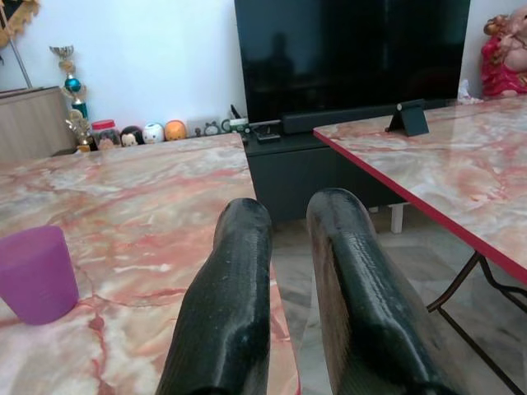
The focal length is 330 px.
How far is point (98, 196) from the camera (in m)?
0.62
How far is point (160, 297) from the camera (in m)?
0.34
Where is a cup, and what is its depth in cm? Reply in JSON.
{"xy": [35, 274], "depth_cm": 28.9}
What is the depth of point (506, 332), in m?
1.06
